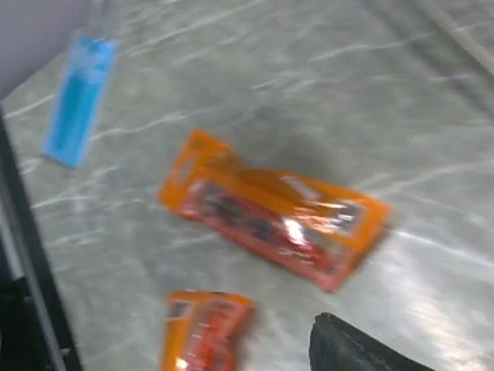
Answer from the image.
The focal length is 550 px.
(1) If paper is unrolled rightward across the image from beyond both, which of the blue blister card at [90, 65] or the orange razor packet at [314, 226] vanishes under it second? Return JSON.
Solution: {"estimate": "the orange razor packet"}
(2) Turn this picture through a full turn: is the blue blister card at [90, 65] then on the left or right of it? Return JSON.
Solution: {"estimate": "left"}
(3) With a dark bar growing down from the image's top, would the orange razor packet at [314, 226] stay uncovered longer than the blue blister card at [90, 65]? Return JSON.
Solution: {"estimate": "yes"}
